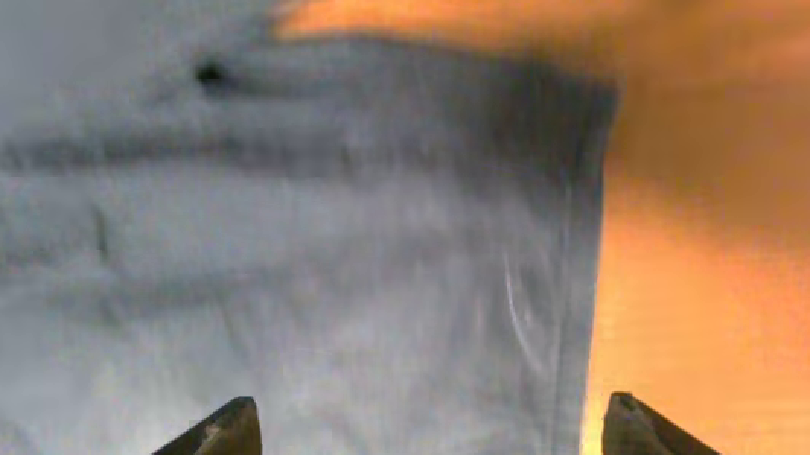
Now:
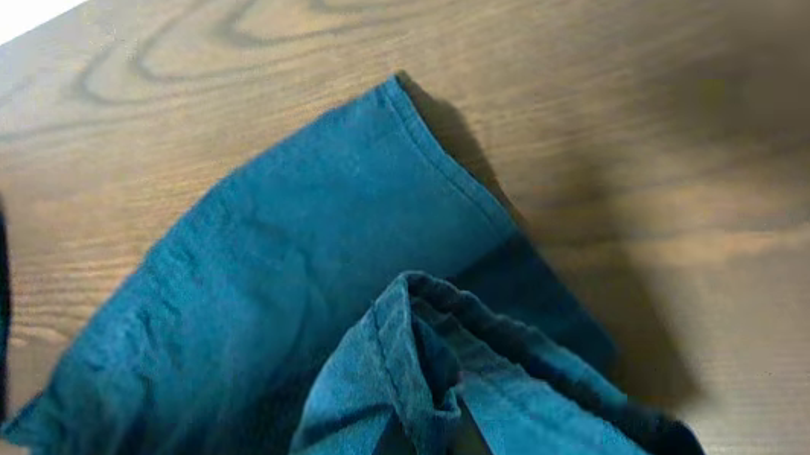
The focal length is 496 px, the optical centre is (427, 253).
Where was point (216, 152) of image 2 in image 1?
out of view
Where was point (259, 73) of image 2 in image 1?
out of view
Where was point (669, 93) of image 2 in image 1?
out of view
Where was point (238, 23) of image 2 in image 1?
out of view
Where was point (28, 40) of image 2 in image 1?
out of view
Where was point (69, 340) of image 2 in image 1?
out of view
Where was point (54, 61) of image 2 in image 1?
out of view
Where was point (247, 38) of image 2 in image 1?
out of view
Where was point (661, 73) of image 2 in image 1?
out of view
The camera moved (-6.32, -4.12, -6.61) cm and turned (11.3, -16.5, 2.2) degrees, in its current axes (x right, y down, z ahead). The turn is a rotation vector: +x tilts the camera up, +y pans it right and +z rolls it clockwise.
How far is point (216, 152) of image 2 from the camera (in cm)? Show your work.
Match in image 1: out of view, so can't triangulate
Depth ≈ 40.5 cm
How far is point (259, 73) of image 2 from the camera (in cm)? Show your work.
Match in image 1: out of view, so can't triangulate
Depth ≈ 39.5 cm
